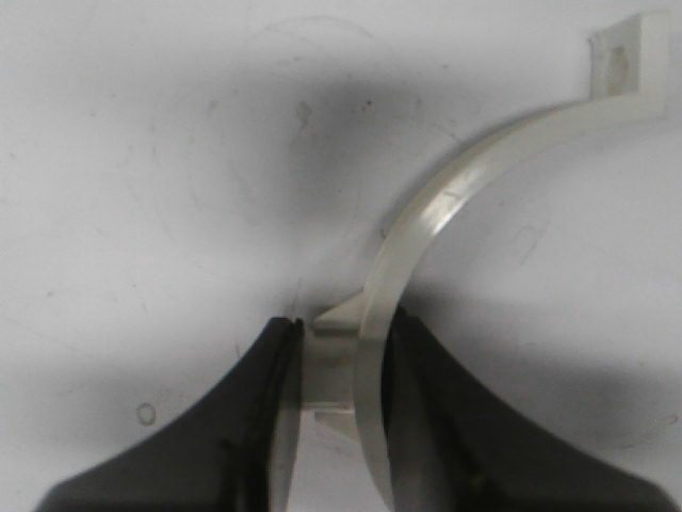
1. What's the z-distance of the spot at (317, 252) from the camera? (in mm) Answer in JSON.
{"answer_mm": 128}
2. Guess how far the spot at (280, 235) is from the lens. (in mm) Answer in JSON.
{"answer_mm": 127}
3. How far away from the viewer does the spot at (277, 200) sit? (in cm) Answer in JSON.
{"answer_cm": 12.6}
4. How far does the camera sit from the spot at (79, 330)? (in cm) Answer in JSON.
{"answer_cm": 13.1}
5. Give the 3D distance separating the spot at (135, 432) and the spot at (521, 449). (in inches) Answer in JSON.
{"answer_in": 4.0}
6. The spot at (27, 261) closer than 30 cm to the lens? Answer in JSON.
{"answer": true}
